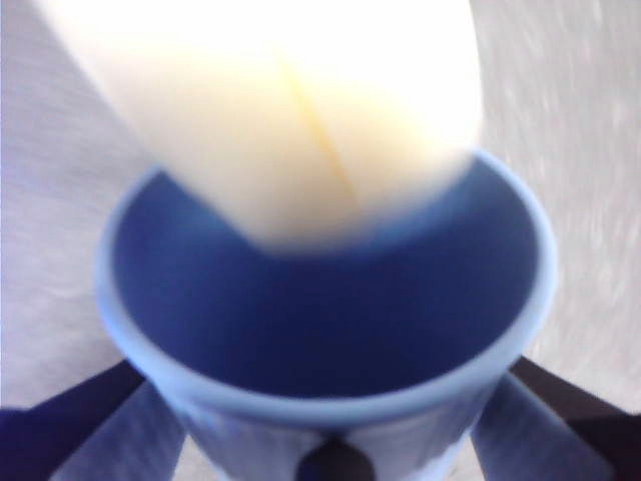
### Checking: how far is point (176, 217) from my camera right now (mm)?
97 millimeters

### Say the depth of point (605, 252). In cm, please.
35.2 centimeters

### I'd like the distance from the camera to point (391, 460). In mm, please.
69 millimeters

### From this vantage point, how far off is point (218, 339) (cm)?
11.7 centimeters

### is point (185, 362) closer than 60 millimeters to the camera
No

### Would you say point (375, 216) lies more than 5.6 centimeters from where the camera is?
Yes

